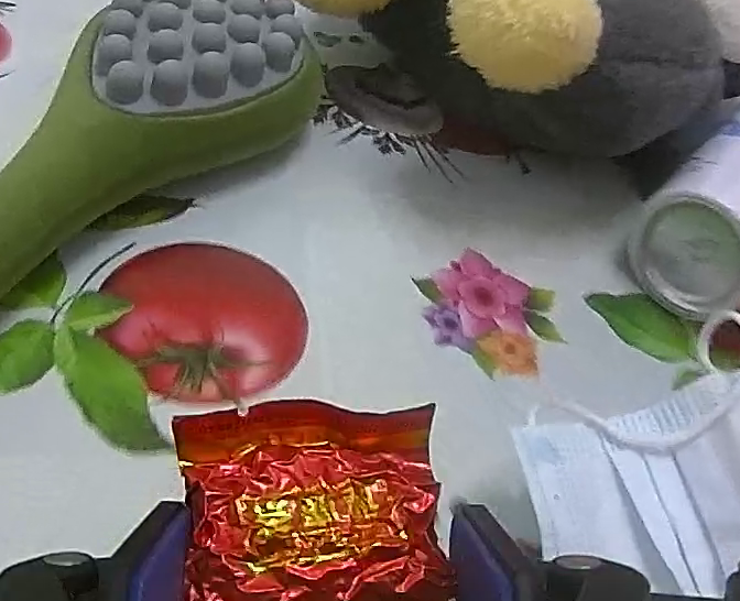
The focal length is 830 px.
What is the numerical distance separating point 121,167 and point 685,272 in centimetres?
22.7

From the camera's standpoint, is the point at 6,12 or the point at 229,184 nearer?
the point at 229,184

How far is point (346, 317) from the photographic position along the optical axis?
0.933 ft

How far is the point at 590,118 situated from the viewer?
313 mm

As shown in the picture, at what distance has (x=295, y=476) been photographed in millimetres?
151

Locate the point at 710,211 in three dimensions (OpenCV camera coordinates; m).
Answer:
(0.138, -0.036, 0.312)

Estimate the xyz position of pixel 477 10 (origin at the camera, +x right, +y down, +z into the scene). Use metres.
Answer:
(0.038, -0.102, 0.277)

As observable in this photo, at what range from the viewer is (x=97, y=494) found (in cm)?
21.6

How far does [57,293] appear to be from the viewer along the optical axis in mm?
257

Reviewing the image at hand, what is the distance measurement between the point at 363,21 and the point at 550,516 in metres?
0.249

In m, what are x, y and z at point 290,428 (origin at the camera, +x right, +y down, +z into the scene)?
(-0.015, 0.025, 0.157)

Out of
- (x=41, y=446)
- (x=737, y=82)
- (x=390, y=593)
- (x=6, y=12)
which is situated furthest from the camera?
(x=737, y=82)

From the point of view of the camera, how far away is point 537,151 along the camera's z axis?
388 mm

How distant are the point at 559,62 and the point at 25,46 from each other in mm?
230

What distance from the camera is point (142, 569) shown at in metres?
0.108

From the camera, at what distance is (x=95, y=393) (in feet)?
0.780

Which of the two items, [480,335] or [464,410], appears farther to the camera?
[480,335]

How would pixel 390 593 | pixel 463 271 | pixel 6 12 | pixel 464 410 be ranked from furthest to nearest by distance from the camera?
pixel 6 12, pixel 463 271, pixel 464 410, pixel 390 593

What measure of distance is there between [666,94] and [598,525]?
0.180 meters

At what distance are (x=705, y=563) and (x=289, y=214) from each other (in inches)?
7.59

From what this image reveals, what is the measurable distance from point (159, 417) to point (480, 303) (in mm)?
130

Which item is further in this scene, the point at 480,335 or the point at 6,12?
the point at 6,12

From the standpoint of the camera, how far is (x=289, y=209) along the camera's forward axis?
313 millimetres
